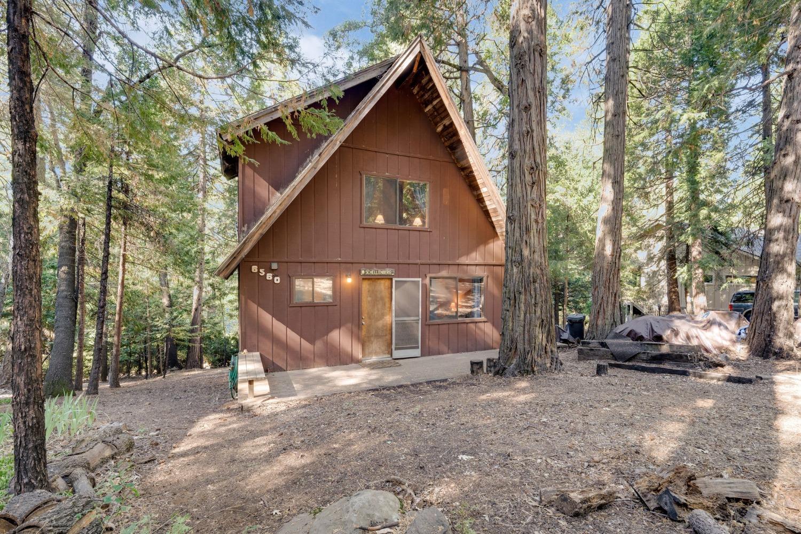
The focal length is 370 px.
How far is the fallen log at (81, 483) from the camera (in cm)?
295.7
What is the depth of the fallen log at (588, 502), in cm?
233.4
